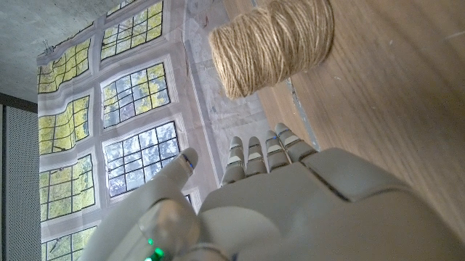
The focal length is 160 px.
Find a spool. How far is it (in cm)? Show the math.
Position in the image: (275, 43)
Opposite edges: (216, 68), (333, 15)
Size in pixels = sqrt((333 - 216)^2 + (68 - 15)^2) = 128 px
Physical size ≈ 10.8 cm
Depth = focal length * physical size / size in pixels = 160 * 10.8 / 128 = 13.5 cm
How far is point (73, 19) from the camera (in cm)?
81.3
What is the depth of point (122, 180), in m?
0.538
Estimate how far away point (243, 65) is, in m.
0.141
